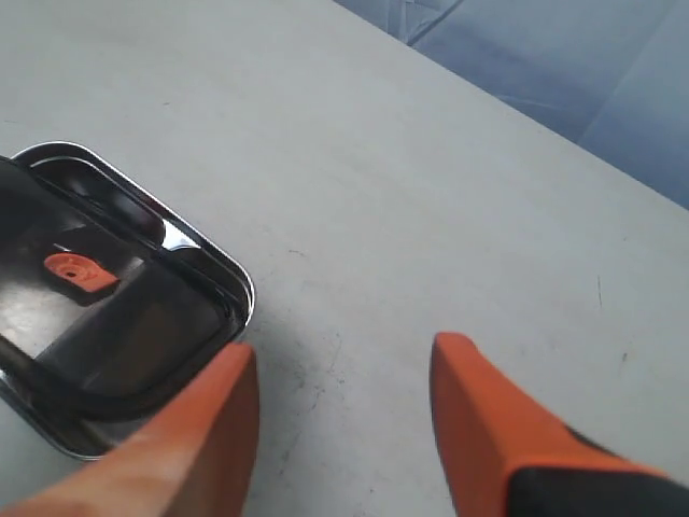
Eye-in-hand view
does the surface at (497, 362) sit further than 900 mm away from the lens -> no
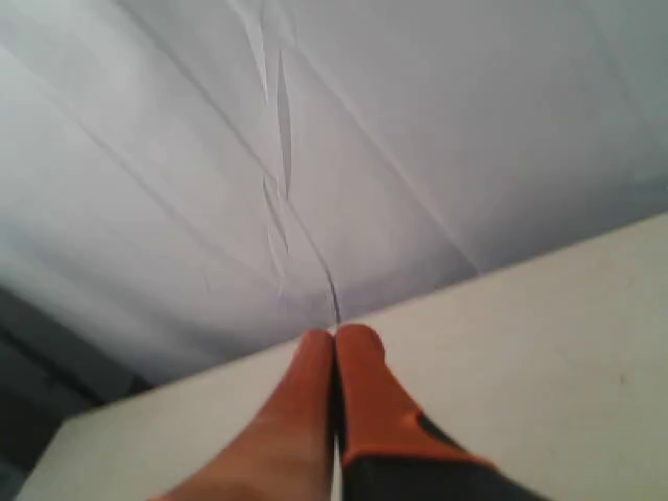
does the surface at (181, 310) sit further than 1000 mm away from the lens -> no
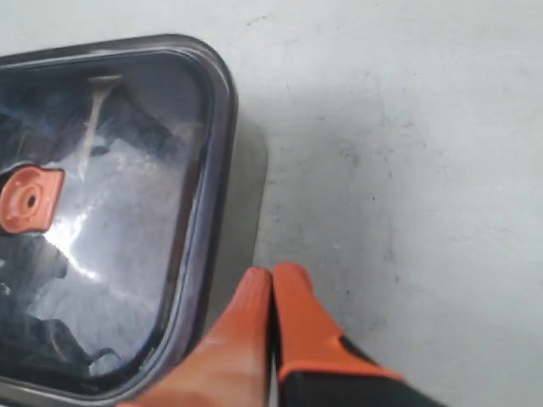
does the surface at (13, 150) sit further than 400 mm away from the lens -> no
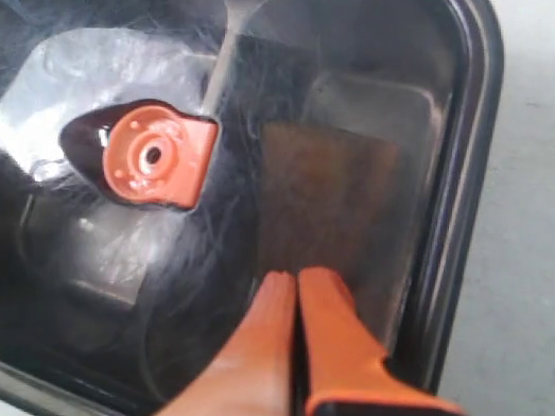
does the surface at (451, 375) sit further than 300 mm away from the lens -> no
